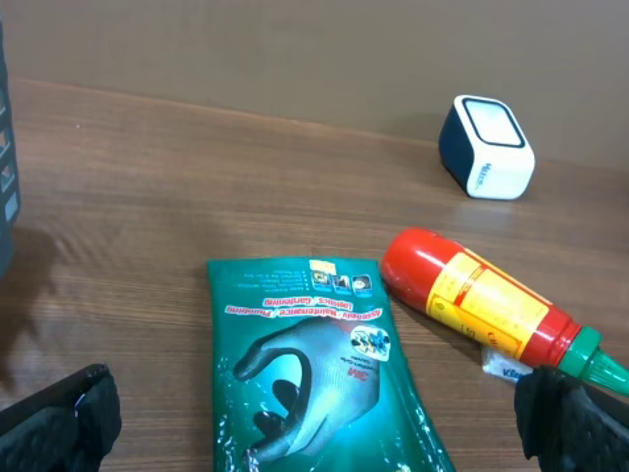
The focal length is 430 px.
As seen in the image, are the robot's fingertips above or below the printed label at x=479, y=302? below
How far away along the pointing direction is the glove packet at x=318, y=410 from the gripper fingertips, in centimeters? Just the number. 10.4
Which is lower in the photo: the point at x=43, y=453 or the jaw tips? the point at x=43, y=453
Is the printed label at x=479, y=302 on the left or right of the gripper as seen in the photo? right
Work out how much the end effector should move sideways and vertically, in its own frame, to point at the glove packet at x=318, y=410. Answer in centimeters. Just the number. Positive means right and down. [-0.4, 12.4]
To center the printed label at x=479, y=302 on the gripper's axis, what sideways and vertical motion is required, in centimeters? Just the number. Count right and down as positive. [10.7, 10.0]
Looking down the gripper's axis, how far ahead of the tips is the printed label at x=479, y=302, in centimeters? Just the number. 17.6
